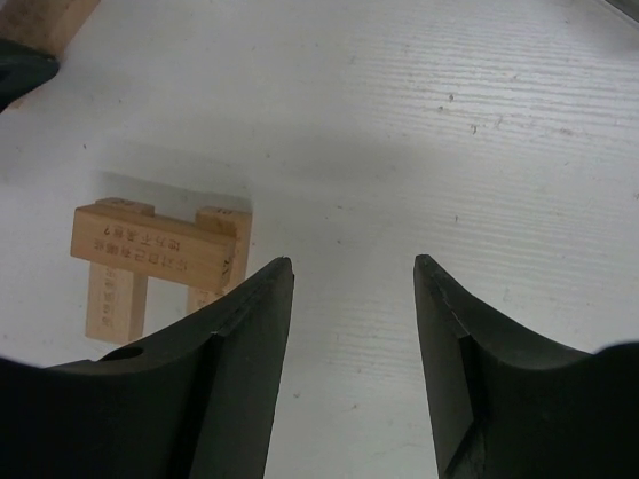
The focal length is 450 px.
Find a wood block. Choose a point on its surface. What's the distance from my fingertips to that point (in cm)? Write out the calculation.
Where the fingertips would meet: at (352, 266), depth ~ 14.9 cm
Wood block: at (166, 249), depth ~ 20.9 cm
Ahead = object depth - fingertip depth = 20.9 - 14.9 = 6.0 cm
Right of the fingertips ~ -8.8 cm
Down from the fingertips ~ 0.0 cm
Distance = sqrt(ahead**2 + right**2 + down**2) = sqrt(6.0**2 + (-8.8)**2 + 0.0**2) = 10.7 cm
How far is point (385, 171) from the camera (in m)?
0.22
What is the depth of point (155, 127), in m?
0.23
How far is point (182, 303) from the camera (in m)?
0.24
